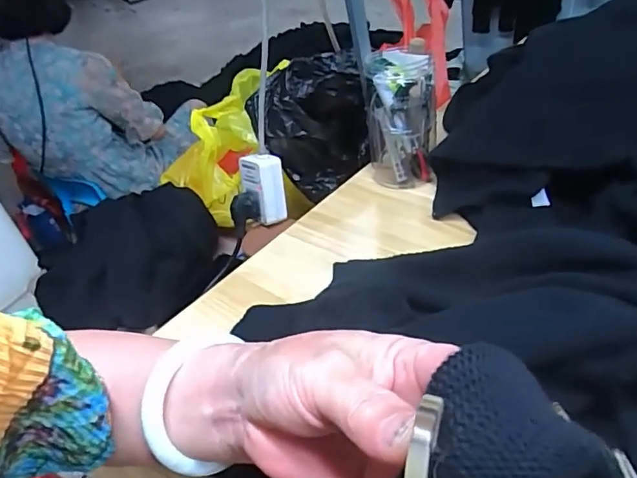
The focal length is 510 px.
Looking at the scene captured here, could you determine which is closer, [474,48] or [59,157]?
[59,157]

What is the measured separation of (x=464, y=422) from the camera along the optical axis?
129 millimetres

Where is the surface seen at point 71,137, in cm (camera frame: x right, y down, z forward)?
(-66.7, -27.5, 137.7)

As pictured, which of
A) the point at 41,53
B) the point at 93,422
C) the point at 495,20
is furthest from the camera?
the point at 495,20

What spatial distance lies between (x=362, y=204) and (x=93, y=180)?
1.106 metres

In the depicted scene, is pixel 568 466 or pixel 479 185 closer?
pixel 568 466

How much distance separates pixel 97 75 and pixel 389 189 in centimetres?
100.8

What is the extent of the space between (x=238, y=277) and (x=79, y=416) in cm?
31.9

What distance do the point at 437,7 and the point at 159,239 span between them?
0.562 meters

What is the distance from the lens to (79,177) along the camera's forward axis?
1.460 meters

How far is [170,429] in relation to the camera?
246 mm

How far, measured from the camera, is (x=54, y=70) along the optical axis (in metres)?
1.269

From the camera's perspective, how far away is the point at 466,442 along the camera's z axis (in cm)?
12.5

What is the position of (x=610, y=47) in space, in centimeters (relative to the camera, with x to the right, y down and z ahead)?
(28.0, -18.4, 48.9)

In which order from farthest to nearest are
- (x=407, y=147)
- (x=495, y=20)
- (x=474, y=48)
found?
(x=474, y=48) > (x=495, y=20) > (x=407, y=147)

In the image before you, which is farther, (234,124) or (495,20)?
(495,20)

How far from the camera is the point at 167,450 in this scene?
0.810 ft

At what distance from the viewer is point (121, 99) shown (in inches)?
54.74

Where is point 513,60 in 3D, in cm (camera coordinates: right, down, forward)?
(22.6, -20.7, 59.2)

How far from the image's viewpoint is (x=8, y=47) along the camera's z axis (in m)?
1.287

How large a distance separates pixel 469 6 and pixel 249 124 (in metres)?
1.768

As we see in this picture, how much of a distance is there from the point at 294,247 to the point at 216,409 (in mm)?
366

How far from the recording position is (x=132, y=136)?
150.1cm
